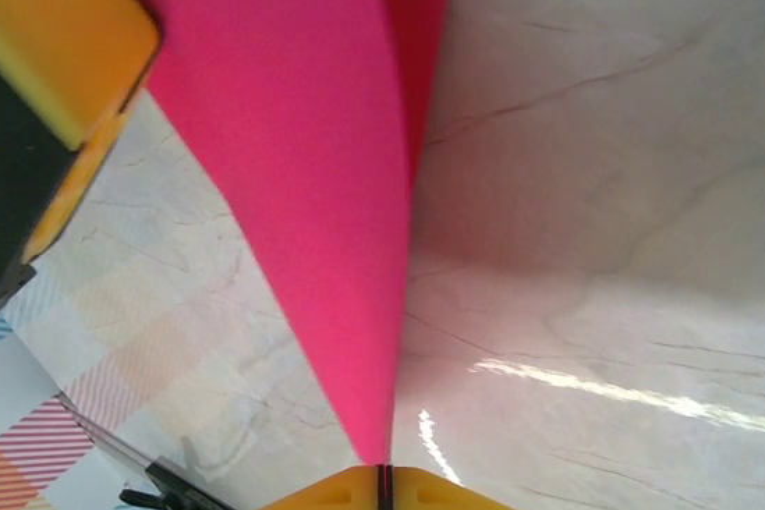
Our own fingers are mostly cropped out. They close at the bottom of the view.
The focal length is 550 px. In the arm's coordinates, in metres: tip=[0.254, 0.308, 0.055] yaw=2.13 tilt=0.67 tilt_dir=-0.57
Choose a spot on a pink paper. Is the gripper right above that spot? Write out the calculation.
Pink paper: at (293, 73)
Where the gripper would land: (506, 337)
Gap right in the picture ≈ -0.051 m
Gap up in the picture ≈ 0.048 m
Picture right, in the arm's axes = (cos(yaw), sin(yaw)) = (cos(2.13), sin(2.13)) = (-0.531, 0.848)
Picture up, in the arm's axes = (-sin(yaw), cos(yaw)) = (-0.848, -0.531)
Move = gap right · picture right + gap up · picture up = -0.051 · (-0.531, 0.848) + 0.048 · (-0.848, -0.531) = (-0.014, -0.069) m
New position = tip + move = (0.254, 0.308) + (-0.014, -0.069) = (0.240, 0.239) m
Distance to move = √((-0.014)² + (-0.069)²) = 0.070 m
Lined up (within 0.02 m)? 0.070 ≥ 0.02, so no
